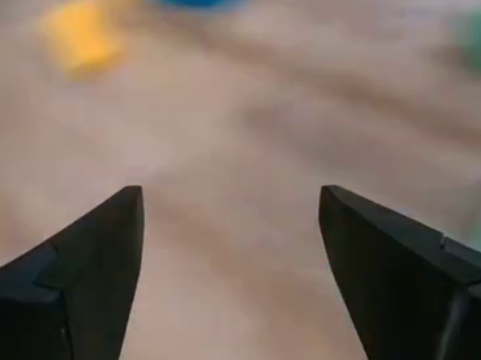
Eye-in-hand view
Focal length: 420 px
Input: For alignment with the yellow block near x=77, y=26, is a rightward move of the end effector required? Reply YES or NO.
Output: NO
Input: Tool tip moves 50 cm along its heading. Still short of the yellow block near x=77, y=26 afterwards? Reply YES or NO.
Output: NO
